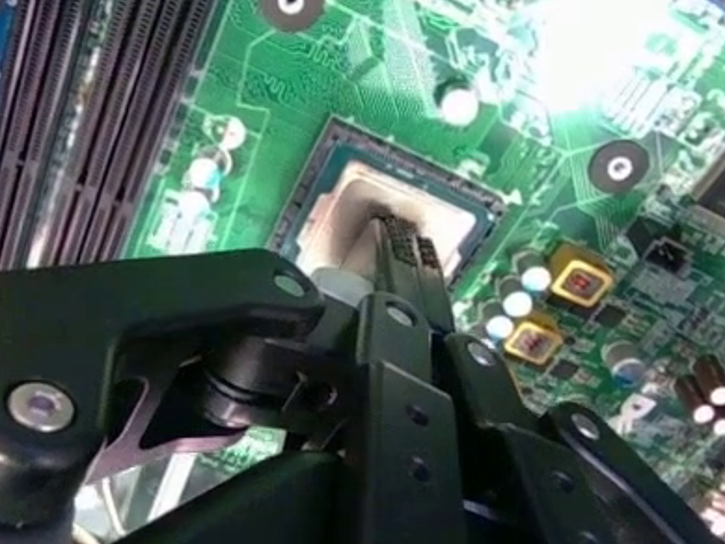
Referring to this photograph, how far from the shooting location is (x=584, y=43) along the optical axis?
14.5 centimetres

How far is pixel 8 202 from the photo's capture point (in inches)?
6.08

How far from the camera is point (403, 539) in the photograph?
0.230ft

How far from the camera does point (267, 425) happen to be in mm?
112

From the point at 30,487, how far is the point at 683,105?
5.44 inches

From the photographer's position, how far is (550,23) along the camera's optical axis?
143 mm

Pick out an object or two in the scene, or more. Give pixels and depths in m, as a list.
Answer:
- socket (345, 136): 0.151 m

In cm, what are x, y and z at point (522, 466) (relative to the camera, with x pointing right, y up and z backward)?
(2.0, -2.5, -9.3)

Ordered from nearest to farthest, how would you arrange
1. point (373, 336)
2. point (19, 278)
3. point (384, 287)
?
point (19, 278)
point (373, 336)
point (384, 287)

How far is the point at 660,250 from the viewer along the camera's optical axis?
15.8 cm

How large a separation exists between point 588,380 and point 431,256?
6.3cm

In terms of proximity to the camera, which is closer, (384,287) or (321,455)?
(321,455)

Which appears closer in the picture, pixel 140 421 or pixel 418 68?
pixel 140 421

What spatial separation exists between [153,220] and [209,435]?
0.231ft

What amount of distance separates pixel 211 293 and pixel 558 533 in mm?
54

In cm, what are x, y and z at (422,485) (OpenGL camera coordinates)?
(0.6, -2.3, -7.9)

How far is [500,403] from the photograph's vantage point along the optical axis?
4.54 inches

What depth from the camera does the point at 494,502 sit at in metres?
0.095
